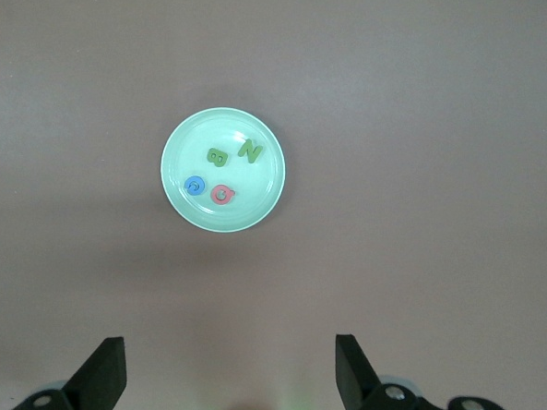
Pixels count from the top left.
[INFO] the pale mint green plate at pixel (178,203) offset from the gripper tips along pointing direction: 43 centimetres
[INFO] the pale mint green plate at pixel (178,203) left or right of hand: Left
